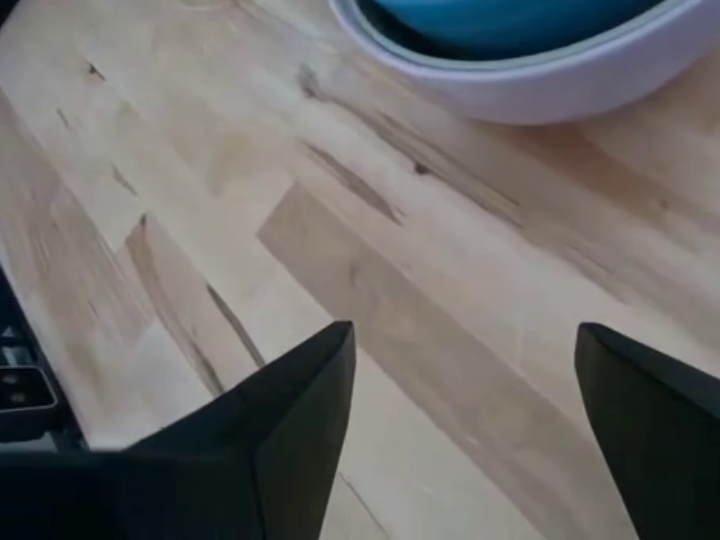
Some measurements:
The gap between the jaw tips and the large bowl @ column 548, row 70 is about 99 mm.
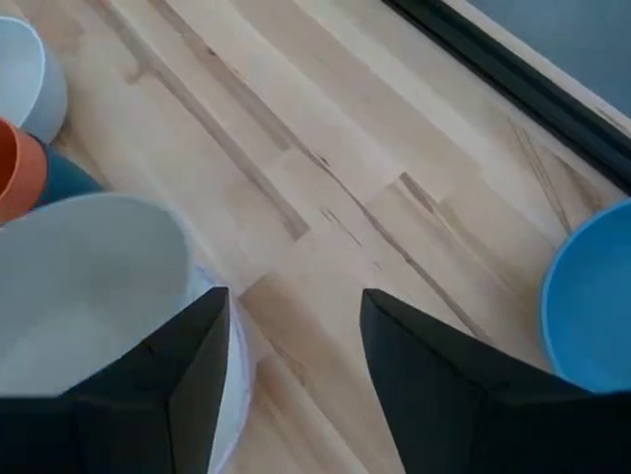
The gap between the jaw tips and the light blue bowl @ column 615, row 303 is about 298 mm.
